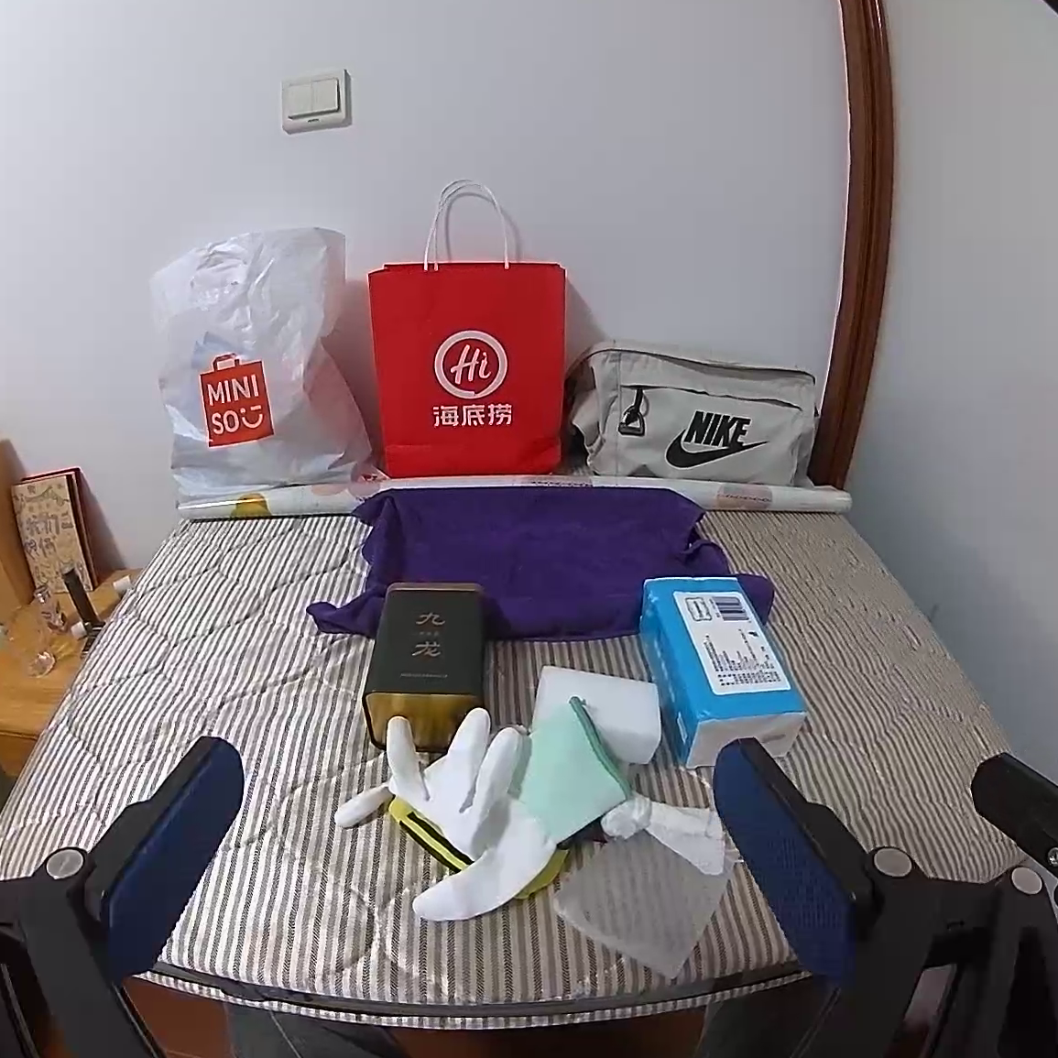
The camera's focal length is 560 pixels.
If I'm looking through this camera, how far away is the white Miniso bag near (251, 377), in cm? 56.6 cm.
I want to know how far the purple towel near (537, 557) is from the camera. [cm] 57.9 cm.
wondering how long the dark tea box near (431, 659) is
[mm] 131 mm.
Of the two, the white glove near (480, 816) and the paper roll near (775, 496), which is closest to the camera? The white glove.
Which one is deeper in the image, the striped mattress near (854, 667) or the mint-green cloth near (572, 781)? The striped mattress.
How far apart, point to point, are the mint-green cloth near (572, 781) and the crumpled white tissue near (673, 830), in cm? 7.7 cm.
